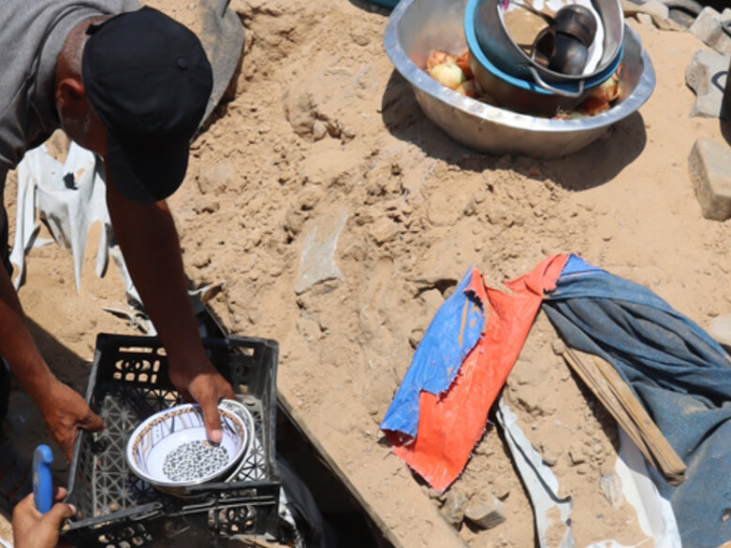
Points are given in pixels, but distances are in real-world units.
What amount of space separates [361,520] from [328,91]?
160 centimetres

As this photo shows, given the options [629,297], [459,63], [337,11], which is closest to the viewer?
[629,297]

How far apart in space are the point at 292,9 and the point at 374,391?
184 cm

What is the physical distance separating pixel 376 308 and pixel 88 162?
1.42 meters

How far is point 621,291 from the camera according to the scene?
9.60ft

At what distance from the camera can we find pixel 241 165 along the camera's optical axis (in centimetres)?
404

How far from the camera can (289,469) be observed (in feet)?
9.44

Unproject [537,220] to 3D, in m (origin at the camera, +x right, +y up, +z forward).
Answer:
(0.52, 0.16, 3.21)

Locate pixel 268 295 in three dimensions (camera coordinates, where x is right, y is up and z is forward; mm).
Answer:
(-332, -71, 3546)

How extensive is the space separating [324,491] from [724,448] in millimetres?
1234

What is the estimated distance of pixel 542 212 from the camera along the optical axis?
3.22 metres

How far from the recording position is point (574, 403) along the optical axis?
2.88 metres

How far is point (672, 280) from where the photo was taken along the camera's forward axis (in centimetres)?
307

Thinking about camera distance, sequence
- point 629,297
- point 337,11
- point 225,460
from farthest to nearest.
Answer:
point 337,11 → point 629,297 → point 225,460

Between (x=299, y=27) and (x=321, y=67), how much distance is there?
26 centimetres

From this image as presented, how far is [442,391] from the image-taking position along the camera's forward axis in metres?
2.89

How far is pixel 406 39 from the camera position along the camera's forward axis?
3.65 m

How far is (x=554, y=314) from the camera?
295 centimetres

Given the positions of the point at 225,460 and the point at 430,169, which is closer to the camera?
the point at 225,460

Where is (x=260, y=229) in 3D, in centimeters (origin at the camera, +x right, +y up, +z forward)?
(-38, 16, 373)

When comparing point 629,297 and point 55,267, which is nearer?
point 629,297

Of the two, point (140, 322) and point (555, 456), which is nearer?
point (555, 456)

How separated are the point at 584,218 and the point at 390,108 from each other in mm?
860
